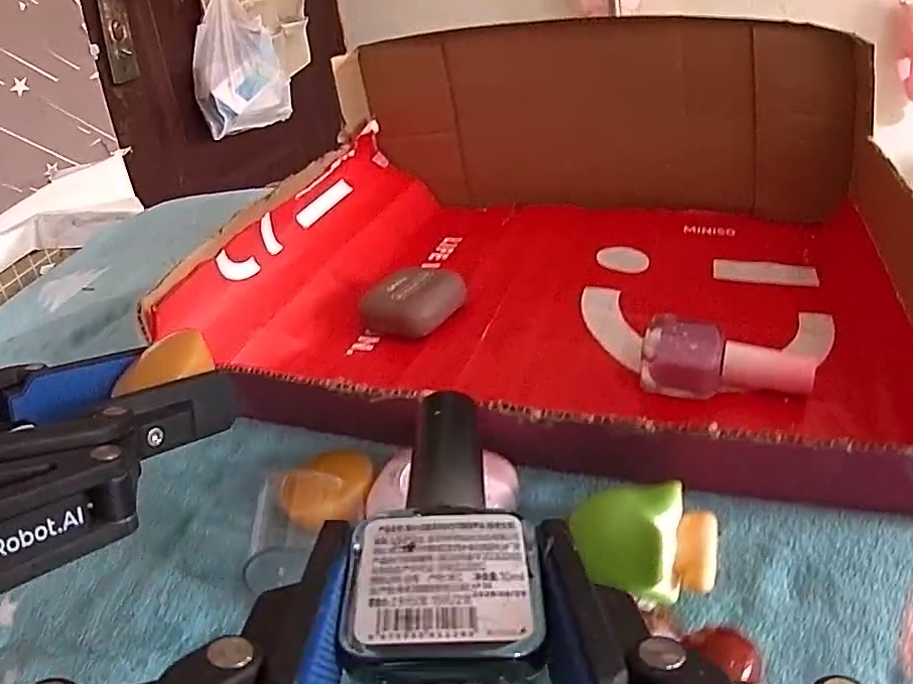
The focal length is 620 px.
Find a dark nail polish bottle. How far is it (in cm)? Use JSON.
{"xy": [442, 621], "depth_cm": 9.3}
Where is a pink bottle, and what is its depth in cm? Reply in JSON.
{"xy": [689, 361], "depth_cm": 24.1}
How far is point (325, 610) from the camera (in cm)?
9.0
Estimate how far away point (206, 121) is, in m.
1.060
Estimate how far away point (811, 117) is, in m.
0.318
